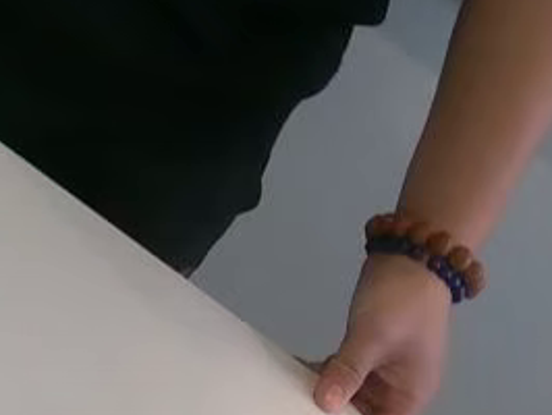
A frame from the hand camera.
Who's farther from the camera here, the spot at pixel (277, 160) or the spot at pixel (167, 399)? the spot at pixel (277, 160)
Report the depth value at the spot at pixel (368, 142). 137.2 cm
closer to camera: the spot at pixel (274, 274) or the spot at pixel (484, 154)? the spot at pixel (484, 154)
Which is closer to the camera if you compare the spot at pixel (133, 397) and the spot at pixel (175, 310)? the spot at pixel (133, 397)
